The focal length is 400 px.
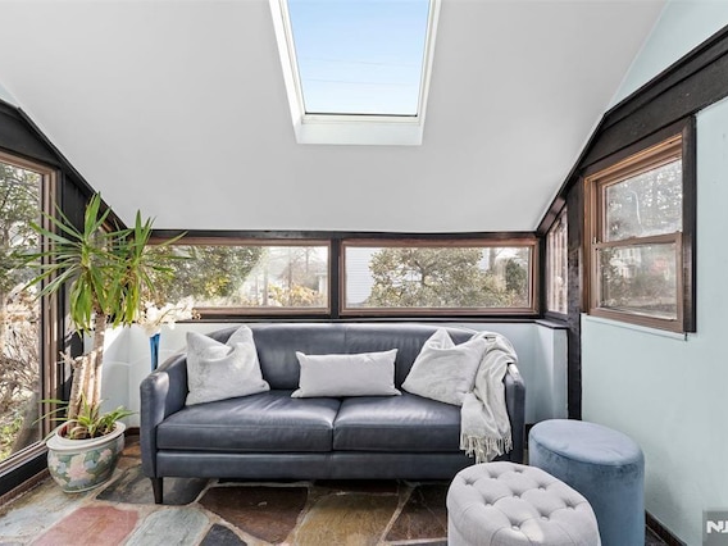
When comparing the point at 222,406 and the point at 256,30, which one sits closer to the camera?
the point at 256,30

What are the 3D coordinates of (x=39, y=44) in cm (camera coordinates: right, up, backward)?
(-170, 120, -213)

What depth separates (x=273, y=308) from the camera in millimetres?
3477

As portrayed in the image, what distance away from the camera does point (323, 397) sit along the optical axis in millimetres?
2662

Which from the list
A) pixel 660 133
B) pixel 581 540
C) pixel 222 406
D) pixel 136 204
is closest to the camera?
pixel 581 540

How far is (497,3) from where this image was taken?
1932 millimetres

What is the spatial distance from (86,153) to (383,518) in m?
2.93

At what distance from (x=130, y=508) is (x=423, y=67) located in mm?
3083

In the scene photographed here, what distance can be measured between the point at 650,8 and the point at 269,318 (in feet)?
10.3

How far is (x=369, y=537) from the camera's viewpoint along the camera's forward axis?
1956 millimetres

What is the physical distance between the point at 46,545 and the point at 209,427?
0.84 metres

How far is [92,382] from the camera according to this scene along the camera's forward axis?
2559mm

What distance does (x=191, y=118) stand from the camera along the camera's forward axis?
2484mm

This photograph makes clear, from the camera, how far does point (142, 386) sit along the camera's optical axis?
2.25 m

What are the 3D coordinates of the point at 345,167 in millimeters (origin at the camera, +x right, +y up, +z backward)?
(-130, 746, -2811)

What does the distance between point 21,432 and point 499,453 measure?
2912mm

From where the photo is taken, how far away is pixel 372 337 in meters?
3.04

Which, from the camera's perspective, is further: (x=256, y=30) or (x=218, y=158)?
(x=218, y=158)

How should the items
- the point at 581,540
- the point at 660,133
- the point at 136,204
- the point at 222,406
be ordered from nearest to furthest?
the point at 581,540 < the point at 660,133 < the point at 222,406 < the point at 136,204

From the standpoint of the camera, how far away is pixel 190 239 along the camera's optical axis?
341 cm

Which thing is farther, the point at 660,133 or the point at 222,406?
the point at 222,406

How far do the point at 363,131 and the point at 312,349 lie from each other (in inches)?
63.3

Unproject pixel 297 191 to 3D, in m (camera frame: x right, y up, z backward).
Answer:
(-0.49, 0.61, -3.00)
